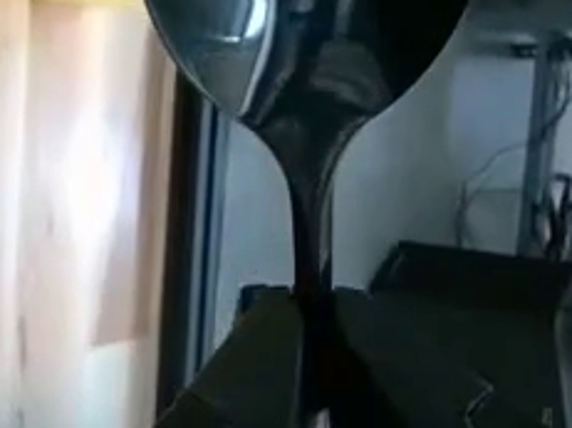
The image puts the spot at 508,129 at a depth of 3.4 m.
The estimated depth of the spot at 553,421 from the camera is 2.4 m.
The image puts the spot at 271,30 at a depth of 0.1 m.
Judging by eye, the spot at 58,157 is 0.4 m from the camera.
